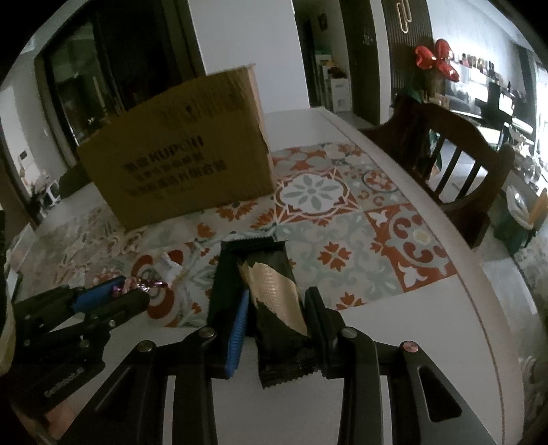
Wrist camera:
Out of the dark bar seen at x=228, y=274 and the spot at pixel x=218, y=159, which is closer in? Not visible? Then just say "unknown".
=> The dark bar seen at x=228, y=274.
